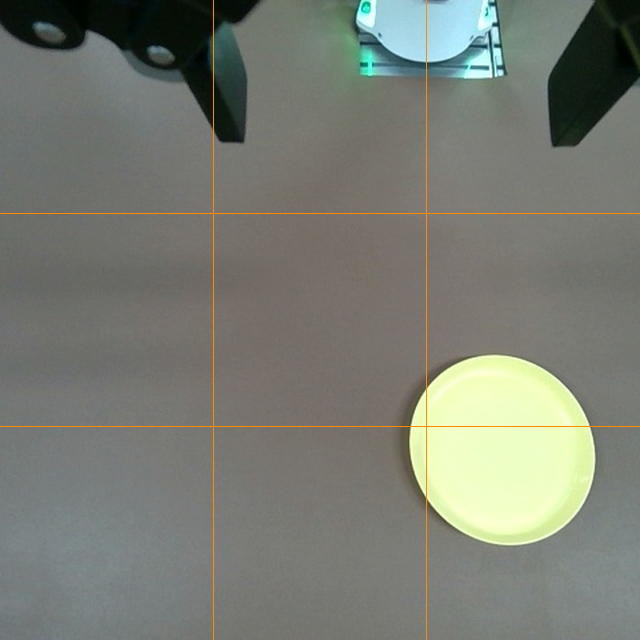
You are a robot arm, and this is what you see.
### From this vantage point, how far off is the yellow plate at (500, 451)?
~0.527 m

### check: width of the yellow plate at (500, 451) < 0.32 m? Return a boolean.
true

